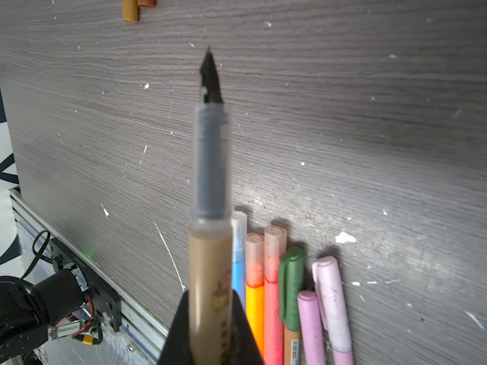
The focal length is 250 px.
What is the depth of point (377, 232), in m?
0.142
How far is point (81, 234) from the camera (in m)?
0.396
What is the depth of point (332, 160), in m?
0.148
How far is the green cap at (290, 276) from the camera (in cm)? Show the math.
Actual size ≈ 5.8 cm
Endpoints: (288, 329), (292, 247)
Size in the image = √((292 - 288)² + (329 - 247)²) = 82 px
Distance = focal length · actual size / size in the image = 250 · 5.8 / 82 = 17.7 cm
